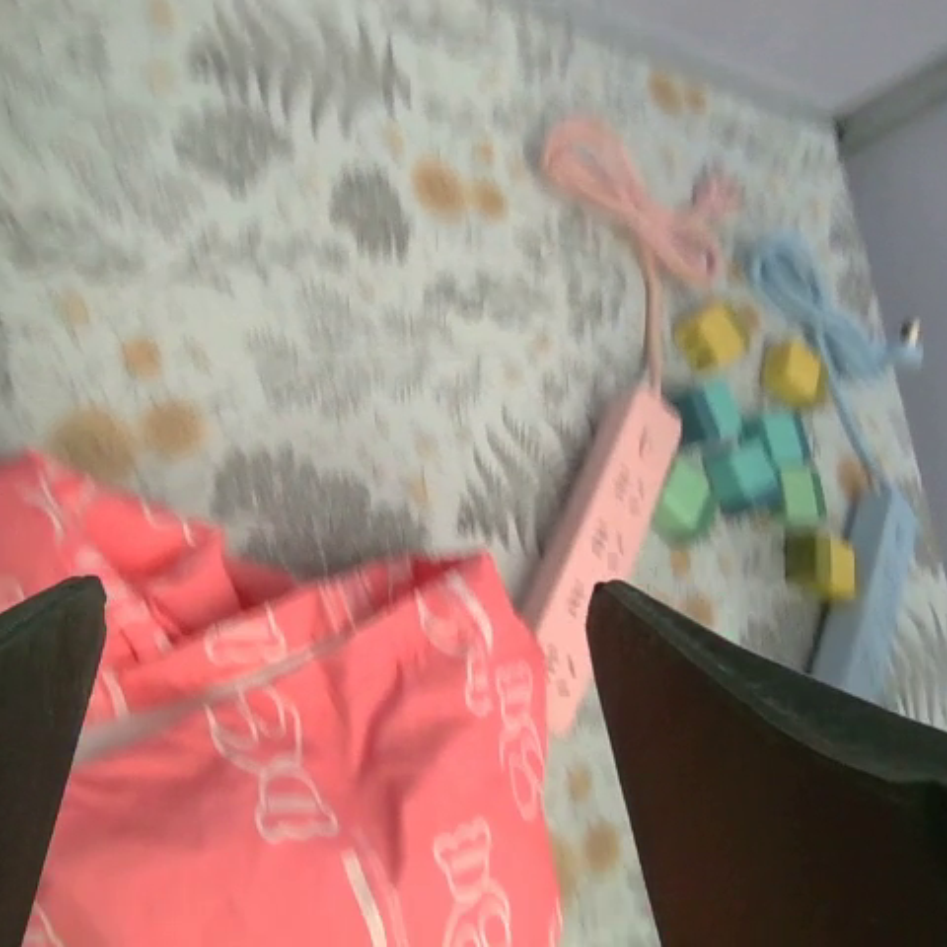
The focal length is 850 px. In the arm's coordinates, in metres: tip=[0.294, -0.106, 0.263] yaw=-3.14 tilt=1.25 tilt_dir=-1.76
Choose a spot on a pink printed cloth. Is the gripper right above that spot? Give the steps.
Pink printed cloth: at (300, 807)
Spot straight below the gripper: (65, 694)
Offset right in the picture: about 0.075 m
Offset up in the picture: about -0.043 m
Picture right, in the arm's axes = (cos(yaw), sin(yaw)) = (cos(-3.14), sin(-3.14)) = (-1.000, -0.002)
Picture up, in the arm's axes = (-sin(yaw), cos(yaw)) = (0.002, -1.000)
Move = offset right * picture right + offset up * picture up = 0.075 * (-1.000, -0.002) + (-0.043) * (0.002, -1.000) = (-0.075, 0.043) m
New position = tip + move = (0.294, -0.106) + (-0.075, 0.043) = (0.219, -0.063) m
Distance to move = sqrt((-0.075)^2 + 0.043^2) = 0.086 m
Lined up (within 0.02 m)? 0.086 >= 0.02, so no
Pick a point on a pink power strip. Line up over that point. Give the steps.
Pink power strip: at (602, 527)
Spot straight below the gripper: (65, 694)
Offset right in the picture: about 0.288 m
Offset up in the picture: about 0.106 m
Picture right, in the arm's axes = (cos(yaw), sin(yaw)) = (cos(-3.14), sin(-3.14)) = (-1.000, -0.002)
Picture up, in the arm's axes = (-sin(yaw), cos(yaw)) = (0.002, -1.000)
Move = offset right * picture right + offset up * picture up = 0.288 * (-1.000, -0.002) + 0.106 * (0.002, -1.000) = (-0.288, -0.107) m
New position = tip + move = (0.294, -0.106) + (-0.288, -0.107) = (0.006, -0.213) m
Distance to move = sqrt((-0.288)^2 + (-0.107)^2) = 0.307 m
Lined up already (within 0.02 m)? 0.307 >= 0.02, so no
